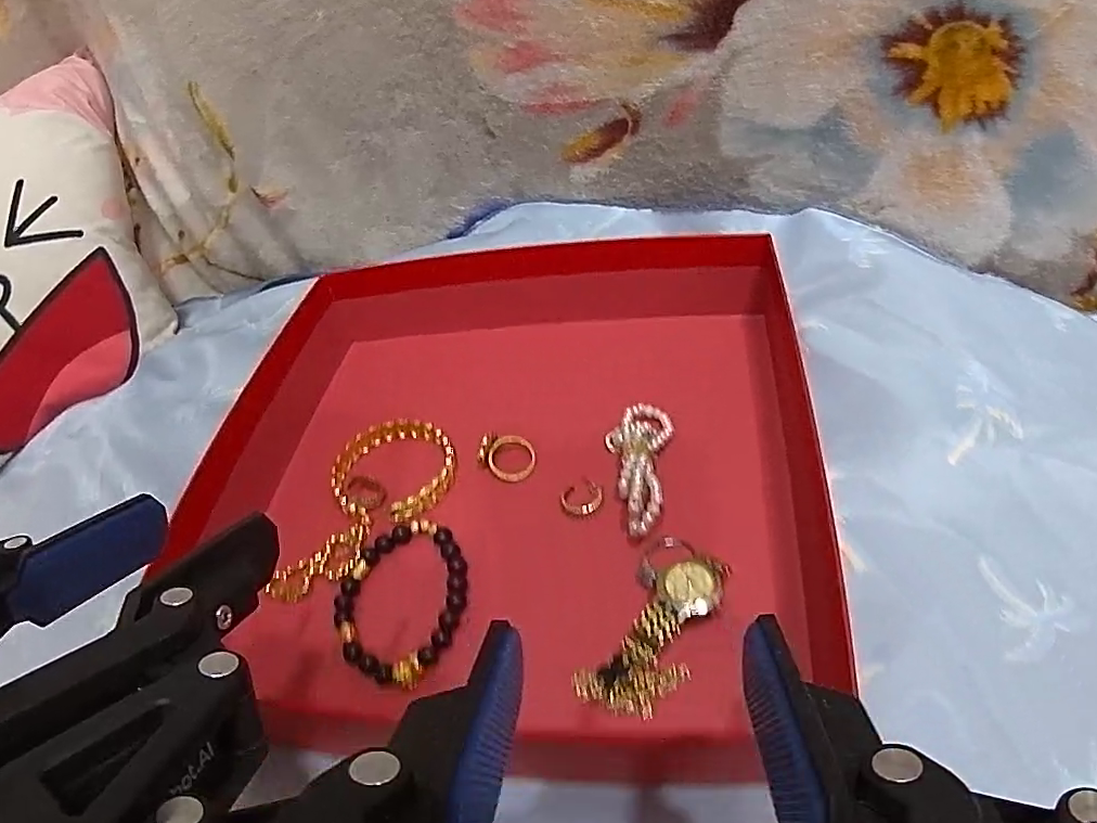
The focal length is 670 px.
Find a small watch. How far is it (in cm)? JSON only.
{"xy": [629, 682], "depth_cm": 21.4}
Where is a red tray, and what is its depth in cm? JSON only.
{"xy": [532, 344], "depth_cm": 34.3}
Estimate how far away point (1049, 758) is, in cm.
17.4
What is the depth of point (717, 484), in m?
0.269
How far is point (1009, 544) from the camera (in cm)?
23.5
